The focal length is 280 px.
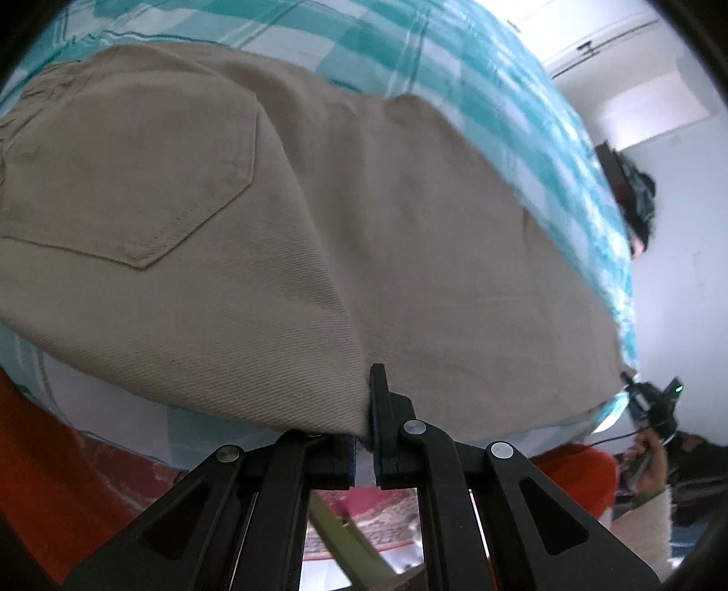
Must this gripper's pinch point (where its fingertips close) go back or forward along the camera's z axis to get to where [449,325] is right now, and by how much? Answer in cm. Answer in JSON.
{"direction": "forward", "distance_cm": 3.2}

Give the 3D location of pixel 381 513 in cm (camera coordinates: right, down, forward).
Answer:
(5.5, 59.6, 61.9)

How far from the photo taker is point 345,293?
0.476 feet

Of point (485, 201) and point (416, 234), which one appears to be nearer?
point (416, 234)

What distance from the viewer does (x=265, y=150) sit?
13.0 centimetres

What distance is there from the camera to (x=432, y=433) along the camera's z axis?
75mm

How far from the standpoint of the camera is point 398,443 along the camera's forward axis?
0.248 ft

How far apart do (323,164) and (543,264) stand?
0.225 meters

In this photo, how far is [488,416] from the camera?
15.0 centimetres

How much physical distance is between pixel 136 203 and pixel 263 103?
4.09 inches

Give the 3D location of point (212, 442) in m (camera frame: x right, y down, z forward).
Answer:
(-0.068, 0.064, 0.103)

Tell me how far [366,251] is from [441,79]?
0.298 metres

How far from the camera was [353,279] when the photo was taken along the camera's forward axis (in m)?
0.148

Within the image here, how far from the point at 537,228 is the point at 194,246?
12.01 inches

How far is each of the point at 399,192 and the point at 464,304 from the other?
8.5cm

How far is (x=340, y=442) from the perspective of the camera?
0.256 feet

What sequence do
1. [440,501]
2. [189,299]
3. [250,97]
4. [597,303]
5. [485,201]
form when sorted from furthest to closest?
[597,303] → [485,201] → [250,97] → [189,299] → [440,501]

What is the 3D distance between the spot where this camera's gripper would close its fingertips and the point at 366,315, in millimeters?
31

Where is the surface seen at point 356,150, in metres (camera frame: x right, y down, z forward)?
(-0.003, -0.100, 0.169)

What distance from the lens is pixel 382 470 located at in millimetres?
67

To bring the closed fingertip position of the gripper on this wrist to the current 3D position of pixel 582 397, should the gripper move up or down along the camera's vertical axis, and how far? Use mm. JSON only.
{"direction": "down", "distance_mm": 66}

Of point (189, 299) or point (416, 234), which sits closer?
point (189, 299)

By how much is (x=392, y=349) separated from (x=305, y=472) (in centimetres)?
8.7

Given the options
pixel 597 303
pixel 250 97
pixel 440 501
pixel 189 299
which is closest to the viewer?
pixel 440 501

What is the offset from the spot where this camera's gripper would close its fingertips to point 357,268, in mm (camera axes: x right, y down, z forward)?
(-2, -52, 20)

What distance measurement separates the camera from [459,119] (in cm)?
26.5
